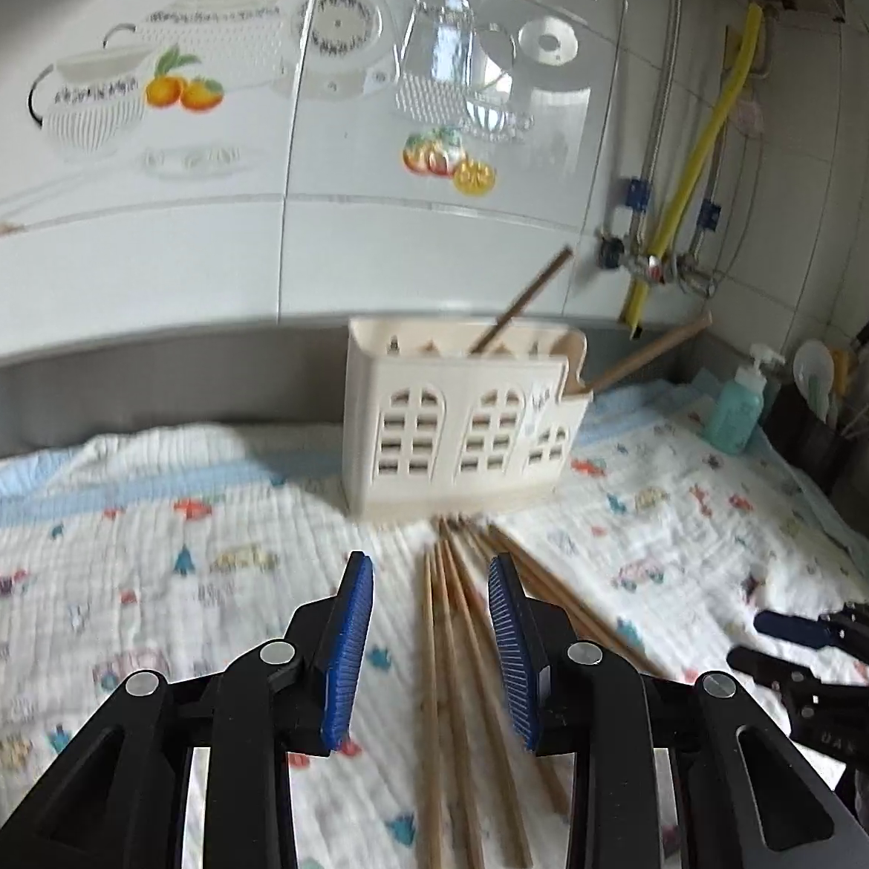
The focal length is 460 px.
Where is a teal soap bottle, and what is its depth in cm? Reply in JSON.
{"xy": [737, 408], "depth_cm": 52.1}
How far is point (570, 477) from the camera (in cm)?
44.4
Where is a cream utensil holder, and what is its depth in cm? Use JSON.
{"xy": [463, 423], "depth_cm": 31.7}
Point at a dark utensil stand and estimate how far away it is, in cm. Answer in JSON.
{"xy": [812, 423], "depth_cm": 48.1}
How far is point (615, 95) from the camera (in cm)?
37.1
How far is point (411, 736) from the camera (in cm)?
21.6
